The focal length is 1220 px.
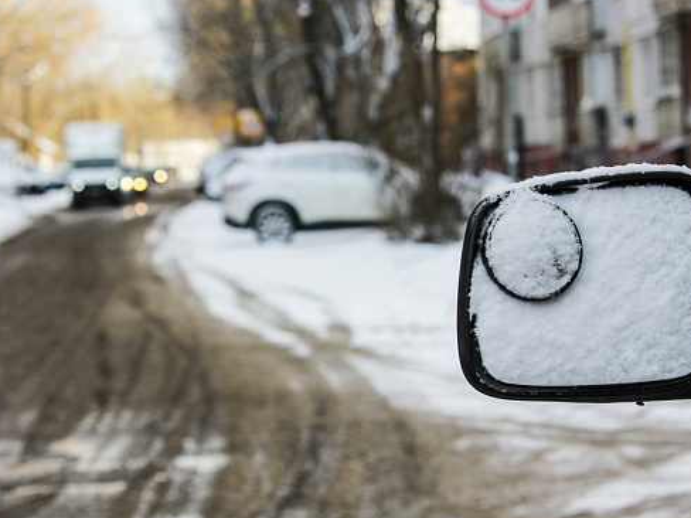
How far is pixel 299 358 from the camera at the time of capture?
898cm

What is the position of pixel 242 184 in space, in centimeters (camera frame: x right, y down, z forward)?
(-168, -122, 2002)

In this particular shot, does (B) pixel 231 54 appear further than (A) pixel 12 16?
No

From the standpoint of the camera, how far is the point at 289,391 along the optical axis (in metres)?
7.69

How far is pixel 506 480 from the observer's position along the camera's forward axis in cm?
536

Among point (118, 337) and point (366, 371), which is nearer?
point (366, 371)

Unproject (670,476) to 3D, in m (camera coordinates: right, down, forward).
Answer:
(1.39, 0.93, 5.25)

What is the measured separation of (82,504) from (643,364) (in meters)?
4.07

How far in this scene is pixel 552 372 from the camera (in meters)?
1.39

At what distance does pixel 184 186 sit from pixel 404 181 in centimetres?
5741

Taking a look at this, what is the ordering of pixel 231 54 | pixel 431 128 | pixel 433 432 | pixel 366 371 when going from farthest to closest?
pixel 231 54 → pixel 431 128 → pixel 366 371 → pixel 433 432

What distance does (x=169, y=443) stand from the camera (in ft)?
20.3

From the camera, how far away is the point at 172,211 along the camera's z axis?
3539cm

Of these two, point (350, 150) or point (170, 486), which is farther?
point (350, 150)

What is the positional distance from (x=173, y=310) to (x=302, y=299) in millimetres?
1503

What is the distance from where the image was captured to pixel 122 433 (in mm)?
6470

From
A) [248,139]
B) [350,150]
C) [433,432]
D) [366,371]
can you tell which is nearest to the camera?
[433,432]

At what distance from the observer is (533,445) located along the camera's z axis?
5.99 meters

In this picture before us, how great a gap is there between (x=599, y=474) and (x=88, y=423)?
9.46 ft

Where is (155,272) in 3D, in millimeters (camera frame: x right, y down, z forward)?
(-2502, 177, 16043)

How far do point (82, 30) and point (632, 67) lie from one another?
40227 millimetres

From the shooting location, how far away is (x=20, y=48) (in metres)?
59.2

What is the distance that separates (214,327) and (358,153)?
8.20m
